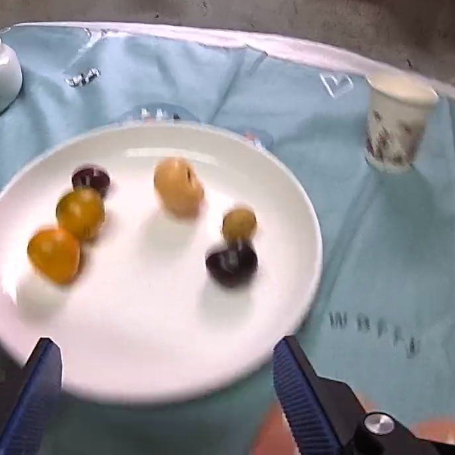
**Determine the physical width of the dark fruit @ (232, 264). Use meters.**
0.034 m or so.

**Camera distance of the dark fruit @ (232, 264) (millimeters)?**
The camera is 270 mm from the dark fruit @ (232, 264).

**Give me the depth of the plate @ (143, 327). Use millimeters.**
I'd estimate 270 mm.

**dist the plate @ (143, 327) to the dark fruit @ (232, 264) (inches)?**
Close to 2.9 in.

